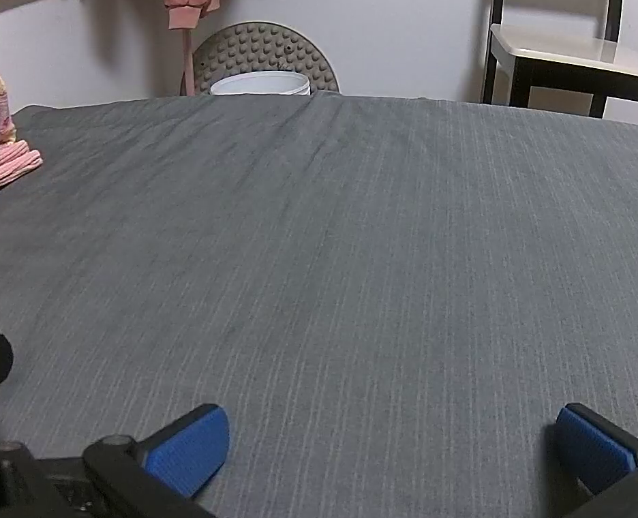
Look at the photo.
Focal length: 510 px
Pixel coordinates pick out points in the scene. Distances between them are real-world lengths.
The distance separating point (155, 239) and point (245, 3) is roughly 1362 millimetres.
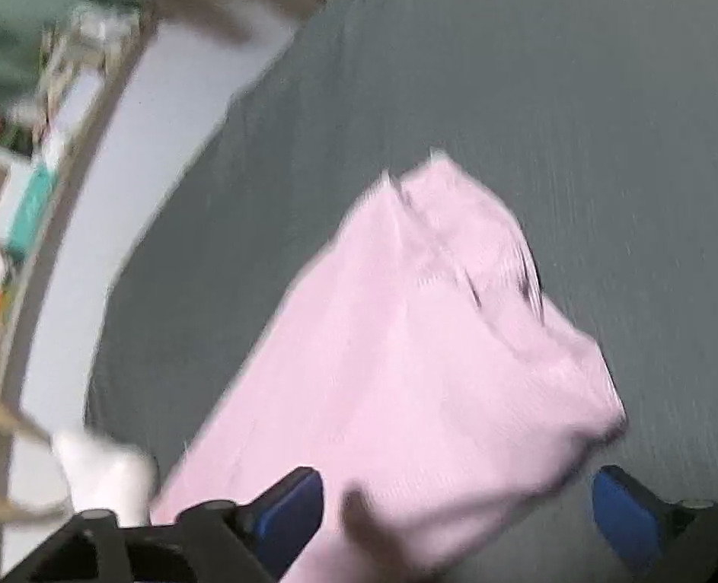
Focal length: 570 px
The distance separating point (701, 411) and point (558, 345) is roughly 47 millimetres.
